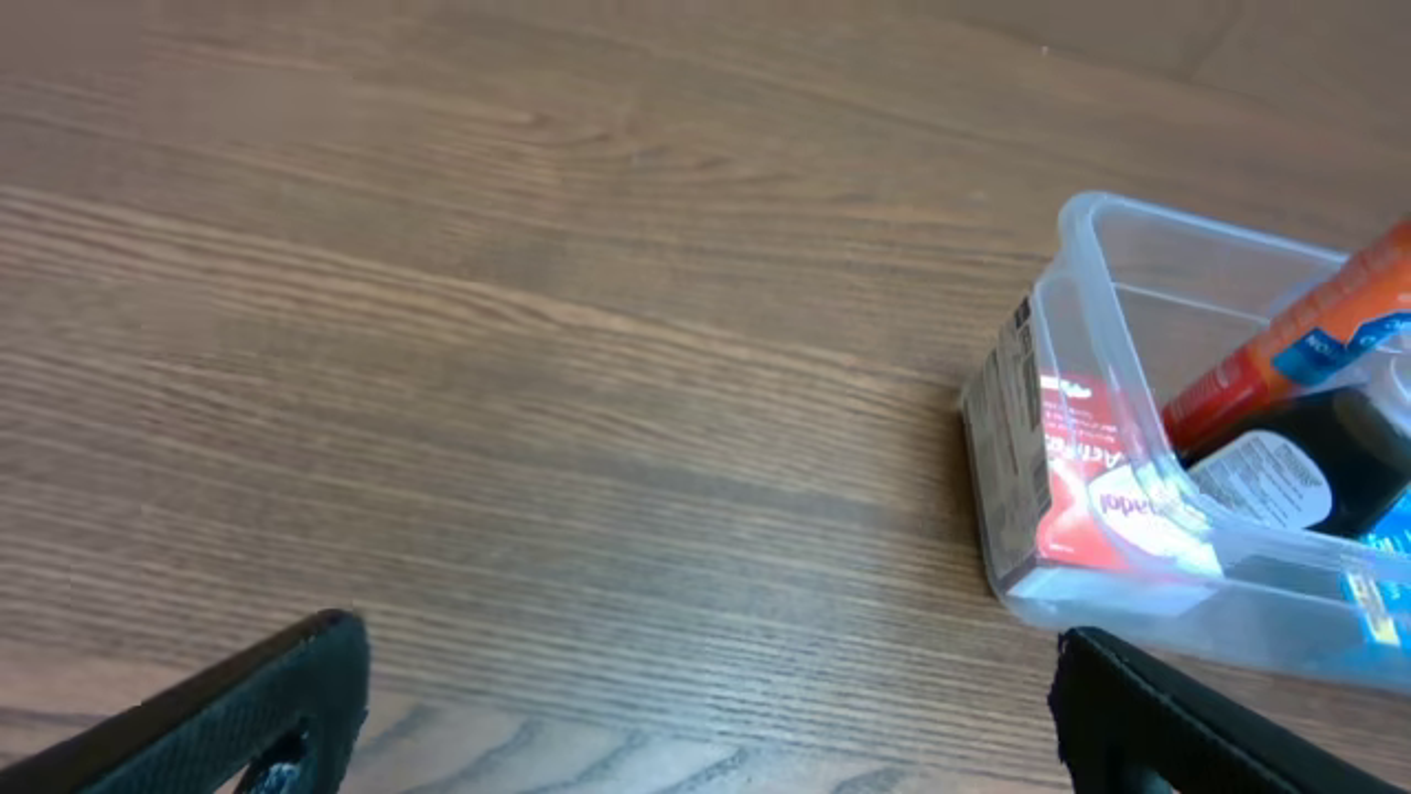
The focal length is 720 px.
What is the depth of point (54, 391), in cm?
22.9
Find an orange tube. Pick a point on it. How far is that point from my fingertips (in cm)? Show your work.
Where the fingertips would meet: pixel (702, 653), depth ≈ 9.5 cm
Orange tube: pixel (1339, 320), depth ≈ 24.4 cm
Ahead = object depth − fingertip depth = 24.4 − 9.5 = 14.9 cm
Right of the fingertips ≈ 21.8 cm
Down from the fingertips ≈ -6.1 cm
Straight-line distance = √(ahead² + right² + down²) = √(14.9² + 21.8² + (-6.1)²) = 27.1 cm
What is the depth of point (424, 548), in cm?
22.7
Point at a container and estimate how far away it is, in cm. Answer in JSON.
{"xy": [1118, 552], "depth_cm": 21.6}
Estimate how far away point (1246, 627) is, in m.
0.238
